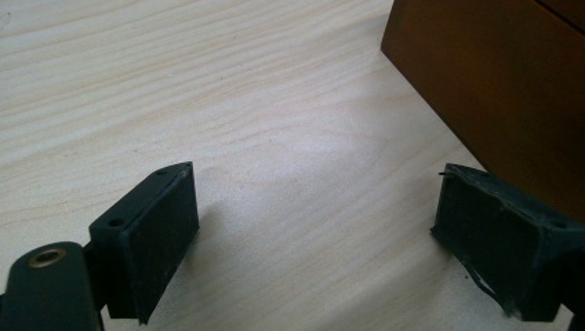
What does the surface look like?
It is a pale, light-coloured surface with a wood-grain pattern.

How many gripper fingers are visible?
Two gripper fingers are visible.

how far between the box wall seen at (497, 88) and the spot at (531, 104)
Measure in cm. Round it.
1 cm

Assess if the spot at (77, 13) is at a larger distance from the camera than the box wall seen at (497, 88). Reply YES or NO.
YES

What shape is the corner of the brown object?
It is an angular, sharp-edged corner with straight sides.

